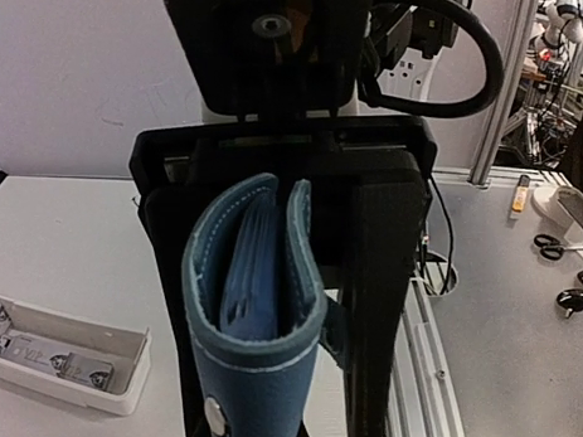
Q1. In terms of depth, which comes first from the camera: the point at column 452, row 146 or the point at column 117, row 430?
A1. the point at column 117, row 430

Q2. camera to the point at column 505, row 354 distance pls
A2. 53.7 cm

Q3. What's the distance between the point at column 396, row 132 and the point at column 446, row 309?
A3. 51.4 cm

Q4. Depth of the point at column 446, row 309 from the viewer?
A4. 60.0 cm

